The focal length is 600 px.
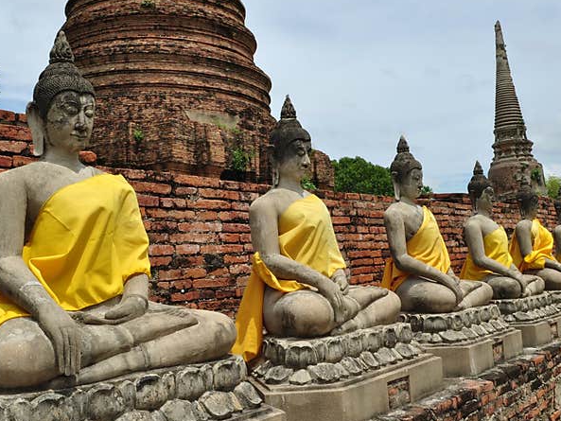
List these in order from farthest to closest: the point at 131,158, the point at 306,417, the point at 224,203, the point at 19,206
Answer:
the point at 131,158 → the point at 224,203 → the point at 306,417 → the point at 19,206

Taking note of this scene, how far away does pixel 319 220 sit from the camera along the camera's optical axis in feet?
12.3

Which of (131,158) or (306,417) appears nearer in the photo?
(306,417)

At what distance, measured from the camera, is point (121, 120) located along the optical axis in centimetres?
863

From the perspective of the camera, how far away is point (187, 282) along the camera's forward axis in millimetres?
5340

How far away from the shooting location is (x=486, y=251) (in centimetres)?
594

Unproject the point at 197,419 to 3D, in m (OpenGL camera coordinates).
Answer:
(-0.35, -0.88, -2.49)

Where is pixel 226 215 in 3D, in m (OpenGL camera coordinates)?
(-0.53, -0.05, -5.79)

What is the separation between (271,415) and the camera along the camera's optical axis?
2.73 metres

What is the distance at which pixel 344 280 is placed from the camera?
377 centimetres

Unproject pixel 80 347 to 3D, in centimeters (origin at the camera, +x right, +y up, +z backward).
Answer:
(-77, -53, -226)

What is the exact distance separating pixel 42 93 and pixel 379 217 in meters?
5.89

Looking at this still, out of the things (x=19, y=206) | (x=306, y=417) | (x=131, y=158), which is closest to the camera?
(x=19, y=206)

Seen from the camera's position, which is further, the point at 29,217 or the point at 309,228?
the point at 309,228

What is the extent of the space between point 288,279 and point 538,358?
274cm

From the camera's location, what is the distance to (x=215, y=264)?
5617 millimetres

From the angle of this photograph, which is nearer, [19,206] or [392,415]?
[19,206]

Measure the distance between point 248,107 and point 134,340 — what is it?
9.06 m

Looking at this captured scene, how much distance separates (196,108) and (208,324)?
8.08m

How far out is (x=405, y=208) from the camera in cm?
476

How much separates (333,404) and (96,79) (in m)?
8.75

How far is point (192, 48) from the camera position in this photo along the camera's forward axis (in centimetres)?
1079

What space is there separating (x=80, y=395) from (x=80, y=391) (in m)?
0.02
